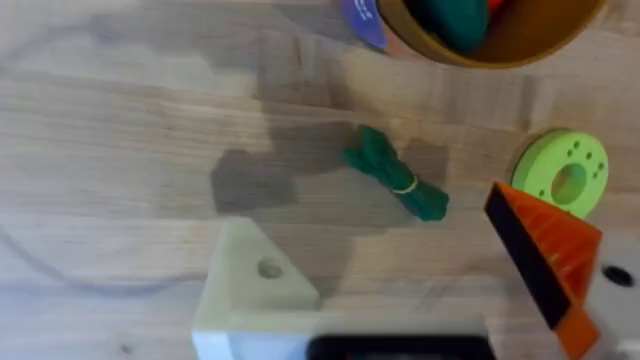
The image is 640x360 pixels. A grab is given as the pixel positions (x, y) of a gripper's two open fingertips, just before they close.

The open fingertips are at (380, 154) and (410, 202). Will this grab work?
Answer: No

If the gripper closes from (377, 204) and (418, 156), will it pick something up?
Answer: Yes

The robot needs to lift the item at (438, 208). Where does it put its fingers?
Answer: [[376, 199], [411, 153]]

